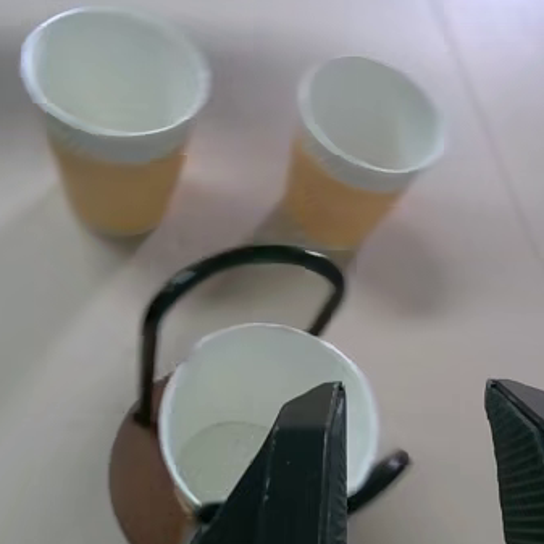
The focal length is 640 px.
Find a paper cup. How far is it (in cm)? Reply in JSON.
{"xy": [118, 81], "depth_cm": 30.5}
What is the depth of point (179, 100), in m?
0.302
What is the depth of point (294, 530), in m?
0.065
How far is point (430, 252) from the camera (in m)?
0.391
